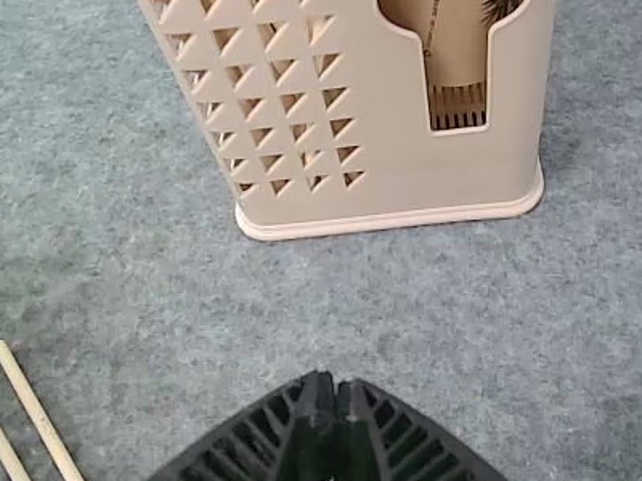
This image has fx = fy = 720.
The camera depth at the basket at column 347, row 98 is 0.272 meters.
Point column 581, row 326 and point column 377, row 456 differ in depth, and the closer of them is point column 377, row 456.
In terms of distance to the camera, between point column 639, row 440 and point column 214, row 345 the larger belongs to point column 214, row 345.
Relative to the camera, point column 450, row 258 sits at a depth of 0.315 meters.
The basket at column 347, row 98 and point column 122, row 375 are 0.150 meters apart.
